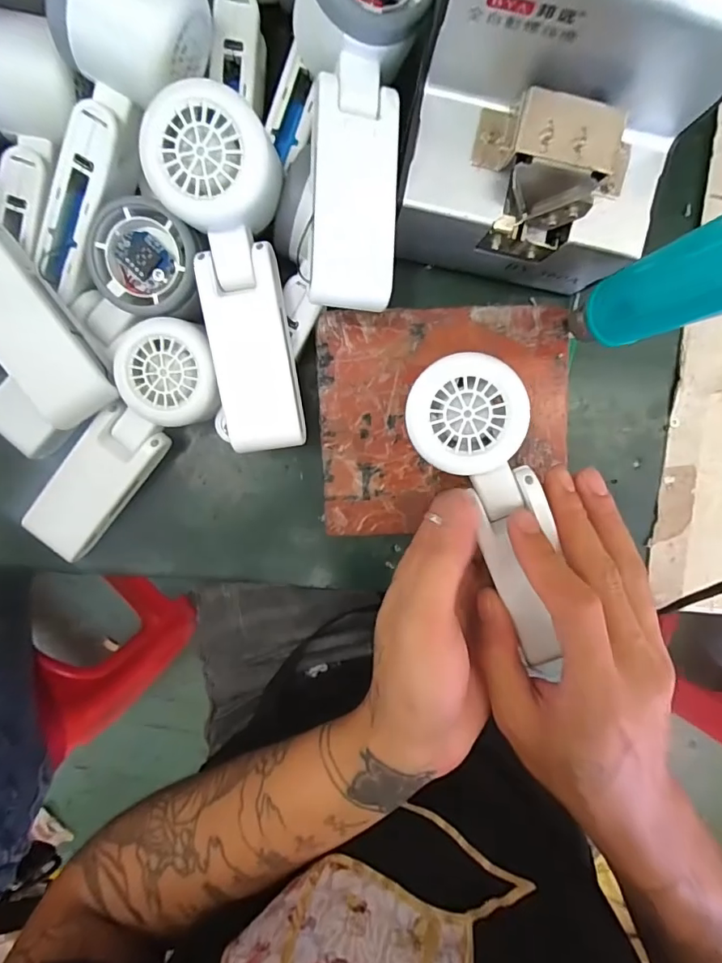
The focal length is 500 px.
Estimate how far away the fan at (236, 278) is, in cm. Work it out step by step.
Opposite edges: (183, 80), (299, 447)
Actual size ~ 19.8 cm
Size in pixels = sqrt((299 - 183)**2 + (447 - 80)**2) = 385 px
Distance from the camera = focal length * actual size / size in pixels = 500 * 19.8 / 385 = 25.7 cm
